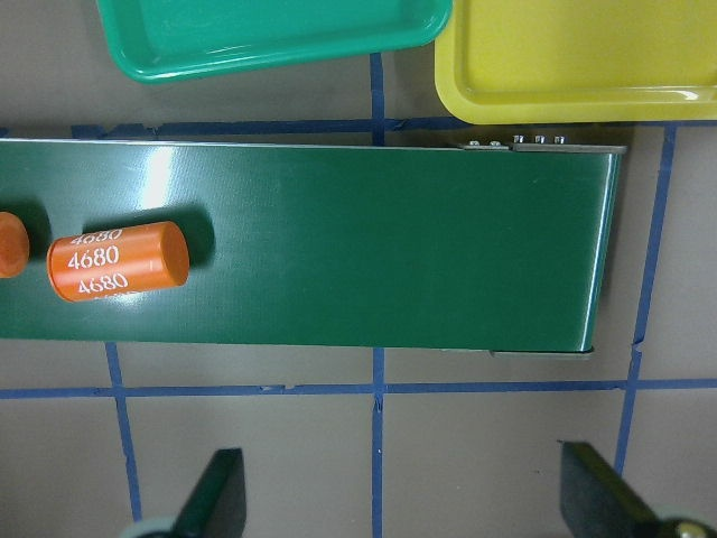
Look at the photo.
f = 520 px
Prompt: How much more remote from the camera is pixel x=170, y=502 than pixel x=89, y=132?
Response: approximately 10.5 centimetres

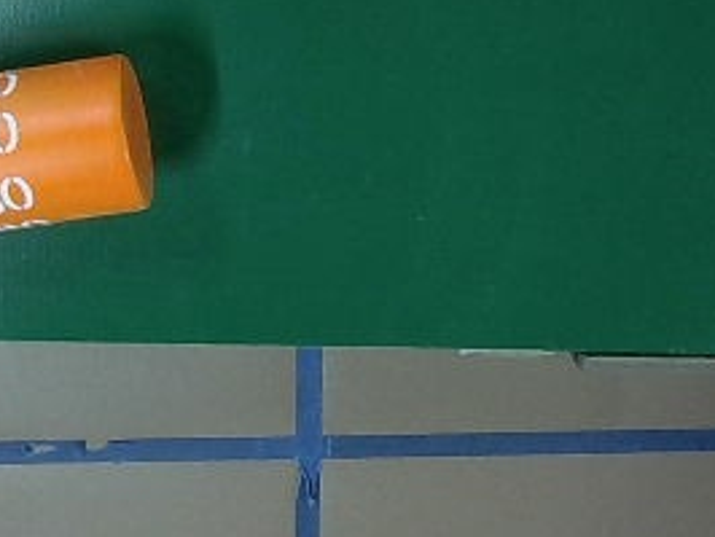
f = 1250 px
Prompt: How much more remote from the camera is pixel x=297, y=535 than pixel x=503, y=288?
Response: approximately 11.1 centimetres

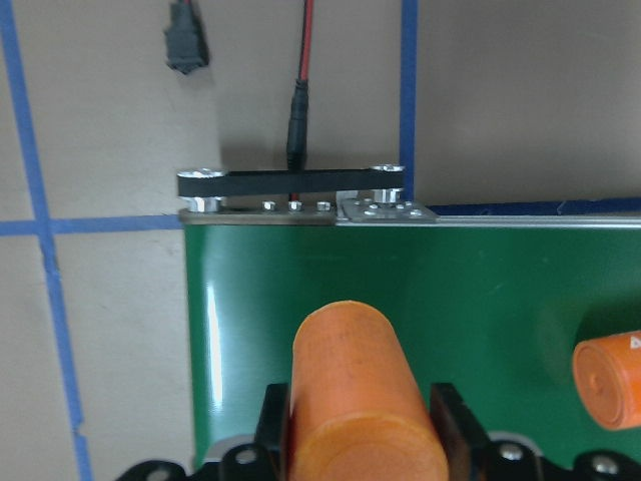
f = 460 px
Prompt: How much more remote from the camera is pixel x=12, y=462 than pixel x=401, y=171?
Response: approximately 8.3 centimetres

